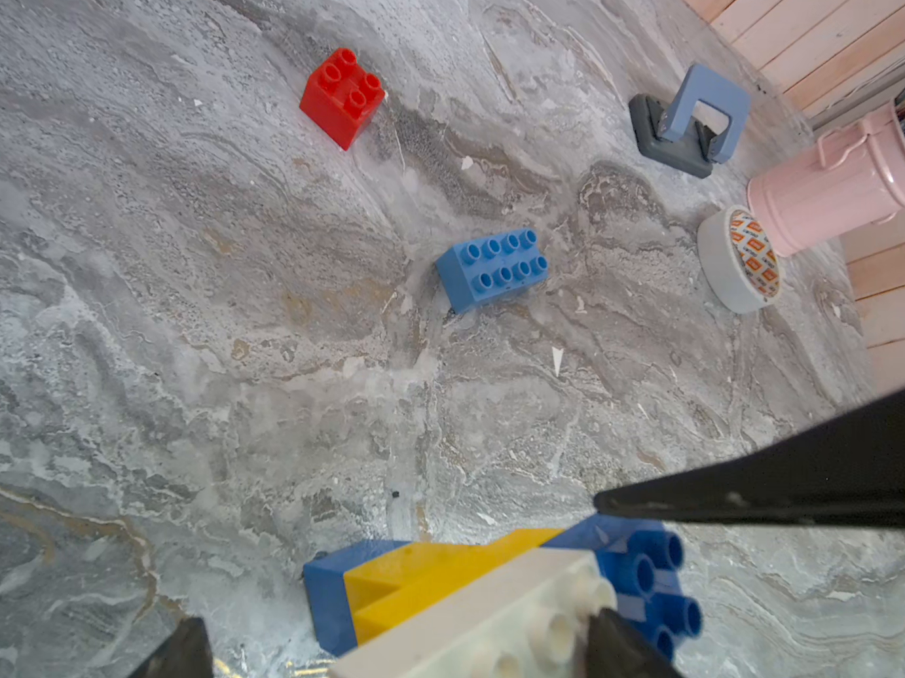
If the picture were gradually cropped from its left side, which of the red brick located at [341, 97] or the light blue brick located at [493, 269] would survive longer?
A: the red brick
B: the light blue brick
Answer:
B
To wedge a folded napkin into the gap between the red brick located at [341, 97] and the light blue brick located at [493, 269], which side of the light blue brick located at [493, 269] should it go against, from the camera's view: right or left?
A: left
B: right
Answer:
A
